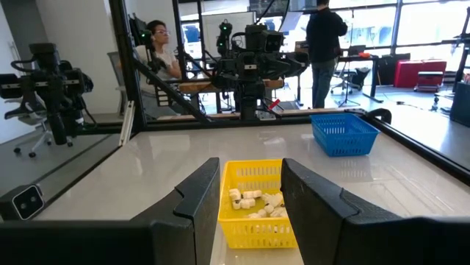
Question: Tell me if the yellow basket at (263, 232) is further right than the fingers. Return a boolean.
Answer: True

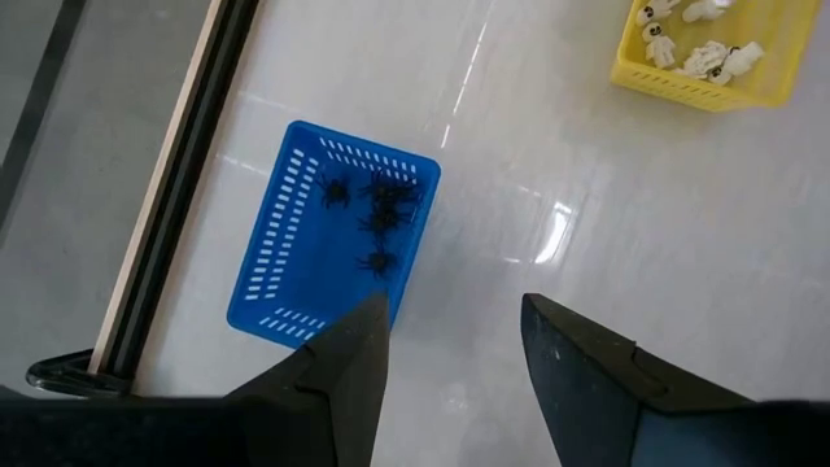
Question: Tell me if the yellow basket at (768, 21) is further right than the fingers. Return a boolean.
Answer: True

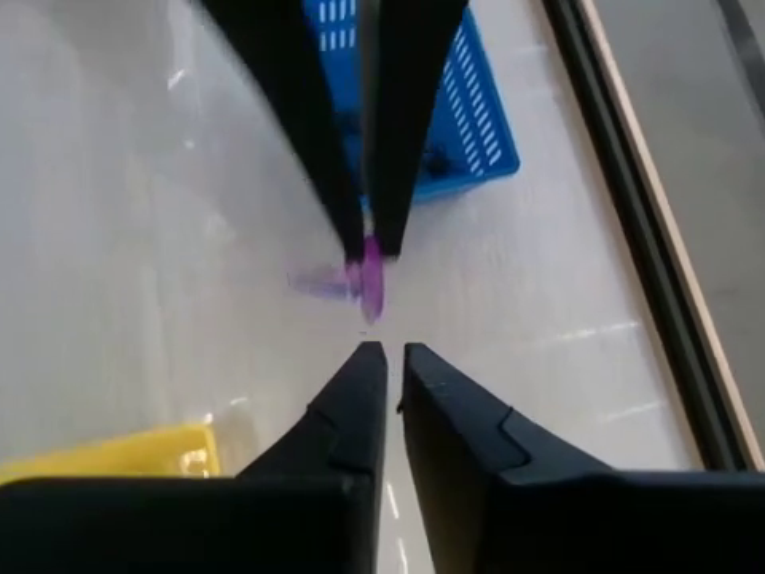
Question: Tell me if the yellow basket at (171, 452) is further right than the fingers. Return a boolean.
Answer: False

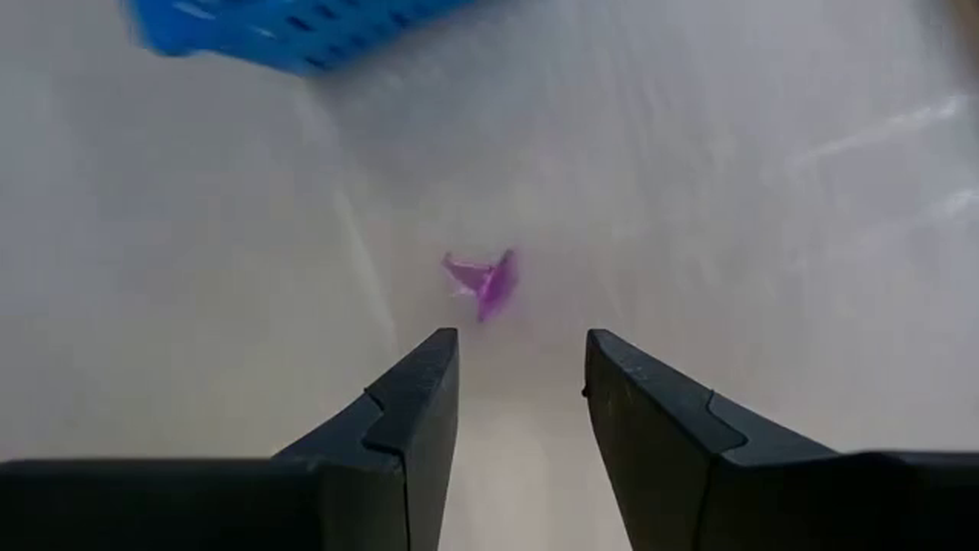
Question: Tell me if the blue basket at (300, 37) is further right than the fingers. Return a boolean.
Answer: False

